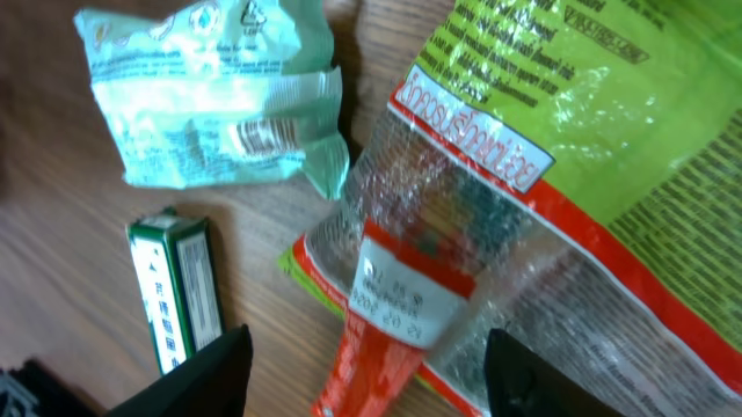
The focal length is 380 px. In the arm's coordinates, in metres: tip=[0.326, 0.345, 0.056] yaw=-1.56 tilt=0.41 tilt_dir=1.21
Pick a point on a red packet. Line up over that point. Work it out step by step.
Red packet: pixel (410, 293)
Going straight down, the gripper lands at: (397, 299)
Gap right in the picture ≈ 0.004 m
Gap up in the picture ≈ 0.003 m
Picture right, in the arm's axes = (cos(yaw), sin(yaw)) = (cos(-1.56), sin(-1.56)) = (0.011, -1.000)
Picture up, in the arm's axes = (-sin(yaw), cos(yaw)) = (1.000, 0.011)
Move = gap right × picture right + gap up × picture up = 0.004 × (0.011, -1.000) + 0.003 × (1.000, 0.011) = (0.003, -0.004) m
Goal = tip + move = (0.326, 0.345) + (0.003, -0.004) = (0.329, 0.341) m
Length of the move = √(0.003² + (-0.004)²) = 0.005 m
Lined up already (within 0.02 m)? 0.005 < 0.02, so yes
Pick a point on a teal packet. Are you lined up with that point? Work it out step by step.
Teal packet: pixel (217, 86)
Going straight down, the gripper lands at: (397, 299)
Gap right in the picture ≈ -0.069 m
Gap up in the picture ≈ 0.064 m
Picture right, in the arm's axes = (cos(yaw), sin(yaw)) = (cos(-1.56), sin(-1.56)) = (0.011, -1.000)
Picture up, in the arm's axes = (-sin(yaw), cos(yaw)) = (1.000, 0.011)
Move = gap right × picture right + gap up × picture up = -0.069 × (0.011, -1.000) + 0.064 × (1.000, 0.011) = (0.063, 0.070) m
Goal = tip + move = (0.326, 0.345) + (0.063, 0.070) = (0.389, 0.415) m
Length of the move = √(0.063² + 0.070²) = 0.094 m
Lined up (within 0.02 m)? 0.094 ≥ 0.02, so no
